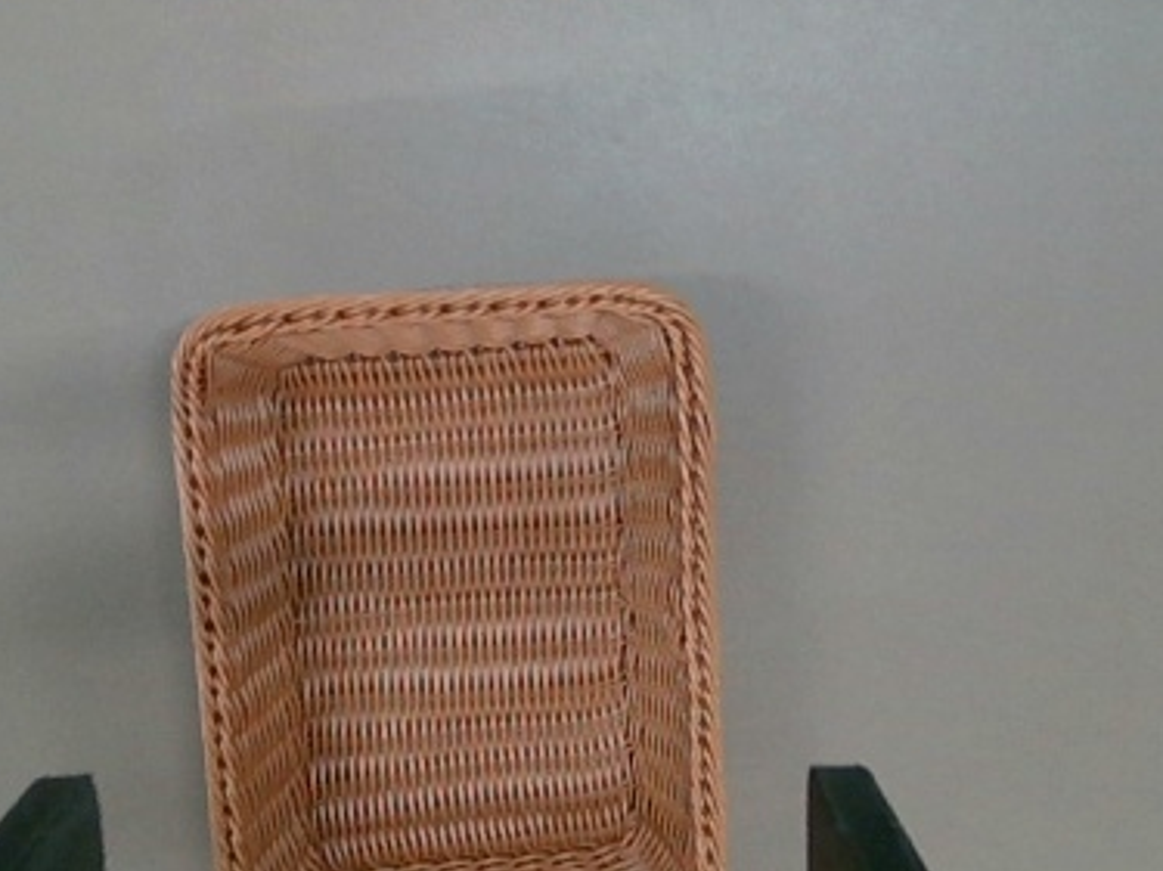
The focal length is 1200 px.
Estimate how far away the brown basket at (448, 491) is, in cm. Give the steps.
True span ≈ 24.3 cm
Edge pixels: (198, 652), (713, 625)
Apparent span = √((713 − 198)² + (652 − 625)²) = 516 px
Depth = focal length × true span ÷ apparent span = 1200 × 24.3 ÷ 516 = 56.5 cm
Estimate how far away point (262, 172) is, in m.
0.594
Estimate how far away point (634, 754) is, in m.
0.633
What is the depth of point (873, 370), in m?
0.608
